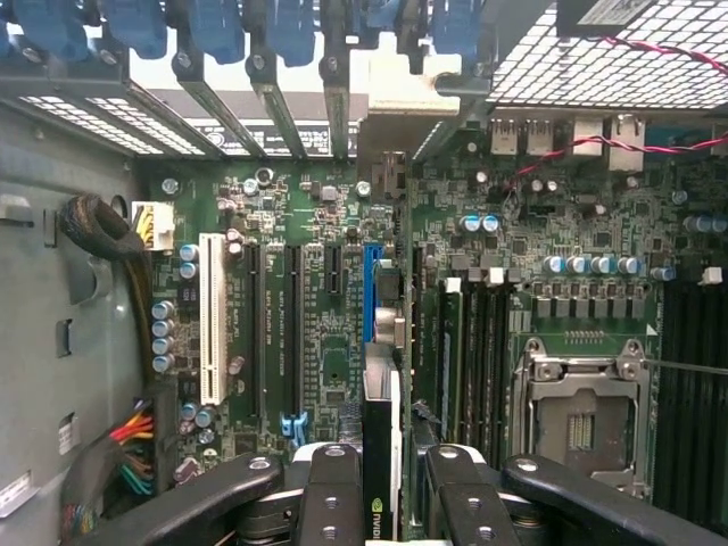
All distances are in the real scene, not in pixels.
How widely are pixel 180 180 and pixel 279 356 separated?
0.10 metres

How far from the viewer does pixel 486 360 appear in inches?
9.34

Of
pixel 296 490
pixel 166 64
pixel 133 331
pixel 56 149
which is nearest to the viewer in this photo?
pixel 296 490

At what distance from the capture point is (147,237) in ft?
0.67

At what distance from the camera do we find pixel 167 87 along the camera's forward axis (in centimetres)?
13.2

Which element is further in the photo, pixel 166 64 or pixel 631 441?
pixel 631 441

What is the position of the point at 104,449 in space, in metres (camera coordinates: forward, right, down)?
(0.183, -0.107, 0.071)

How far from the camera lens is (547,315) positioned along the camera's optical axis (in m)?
0.23

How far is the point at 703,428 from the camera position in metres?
0.25

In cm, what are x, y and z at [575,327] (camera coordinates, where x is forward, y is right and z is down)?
(24.1, 11.5, 2.6)

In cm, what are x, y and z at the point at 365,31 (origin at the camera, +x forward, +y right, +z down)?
(12.0, 0.1, -6.7)

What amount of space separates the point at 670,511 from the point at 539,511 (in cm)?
22.0

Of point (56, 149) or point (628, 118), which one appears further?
point (628, 118)

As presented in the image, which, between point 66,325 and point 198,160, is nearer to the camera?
point 66,325

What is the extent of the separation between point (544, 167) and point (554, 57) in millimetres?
91

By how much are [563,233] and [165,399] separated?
8.77 inches

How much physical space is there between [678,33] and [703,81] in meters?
0.05

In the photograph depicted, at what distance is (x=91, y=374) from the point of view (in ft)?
0.63

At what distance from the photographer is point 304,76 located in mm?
129

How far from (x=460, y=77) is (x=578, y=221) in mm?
146

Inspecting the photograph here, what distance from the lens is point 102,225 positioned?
181 mm

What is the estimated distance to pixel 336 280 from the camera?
0.23m

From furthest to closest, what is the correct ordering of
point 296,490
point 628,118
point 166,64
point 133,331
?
point 133,331, point 628,118, point 166,64, point 296,490
